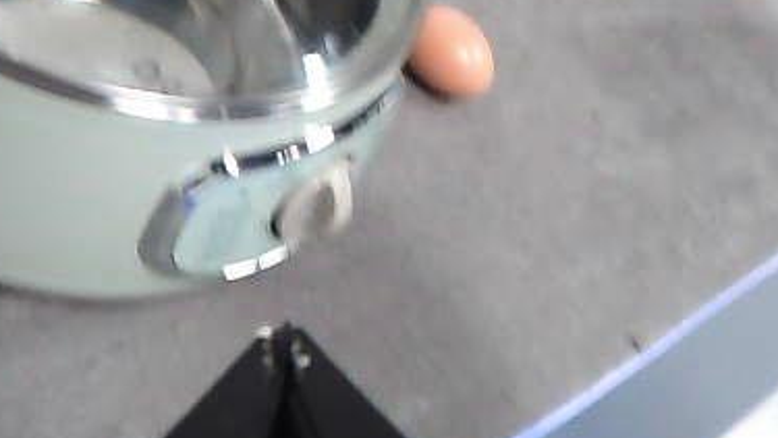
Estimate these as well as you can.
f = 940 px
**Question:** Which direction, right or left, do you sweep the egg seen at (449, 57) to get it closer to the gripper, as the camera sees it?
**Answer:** left

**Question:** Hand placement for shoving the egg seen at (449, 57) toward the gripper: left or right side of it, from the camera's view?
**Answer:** right

